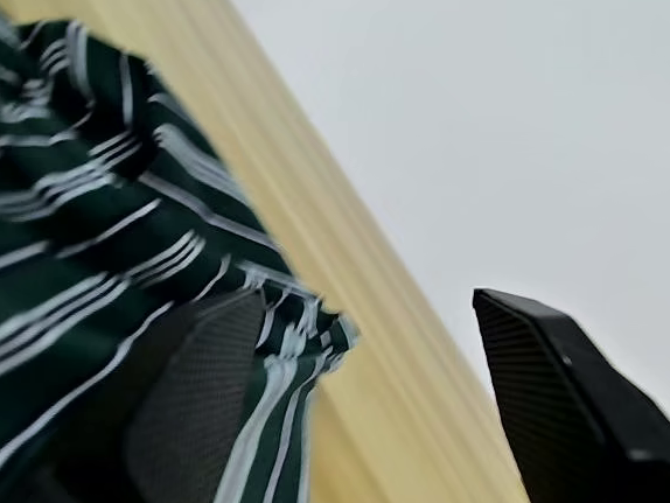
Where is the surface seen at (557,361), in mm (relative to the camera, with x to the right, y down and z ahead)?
(39, 19, 61)

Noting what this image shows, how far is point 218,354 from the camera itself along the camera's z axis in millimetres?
72

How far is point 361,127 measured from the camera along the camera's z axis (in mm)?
641

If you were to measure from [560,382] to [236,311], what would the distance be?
2.60 inches

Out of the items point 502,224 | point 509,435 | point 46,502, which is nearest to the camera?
point 46,502

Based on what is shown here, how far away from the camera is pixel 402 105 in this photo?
62.5 cm

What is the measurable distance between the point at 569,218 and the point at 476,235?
0.456ft

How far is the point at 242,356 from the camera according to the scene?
3.36 inches

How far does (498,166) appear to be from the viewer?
0.596 meters

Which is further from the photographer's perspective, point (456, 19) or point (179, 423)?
point (456, 19)

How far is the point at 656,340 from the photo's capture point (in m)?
0.544

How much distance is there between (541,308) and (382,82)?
634 millimetres

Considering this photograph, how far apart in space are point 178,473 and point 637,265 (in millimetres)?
700

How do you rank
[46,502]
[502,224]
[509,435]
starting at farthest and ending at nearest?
1. [502,224]
2. [509,435]
3. [46,502]

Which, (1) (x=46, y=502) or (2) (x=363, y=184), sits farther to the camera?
(2) (x=363, y=184)

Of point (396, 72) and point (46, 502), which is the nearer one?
point (46, 502)

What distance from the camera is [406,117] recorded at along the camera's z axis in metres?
0.624

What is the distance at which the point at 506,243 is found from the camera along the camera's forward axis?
1.960 feet

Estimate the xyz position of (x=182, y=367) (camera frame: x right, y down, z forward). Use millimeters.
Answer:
(-26, 20, 60)

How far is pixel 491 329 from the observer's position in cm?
8.6

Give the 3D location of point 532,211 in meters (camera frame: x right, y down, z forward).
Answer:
(0.323, -0.064, 0.587)

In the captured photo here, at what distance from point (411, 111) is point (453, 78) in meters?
0.081
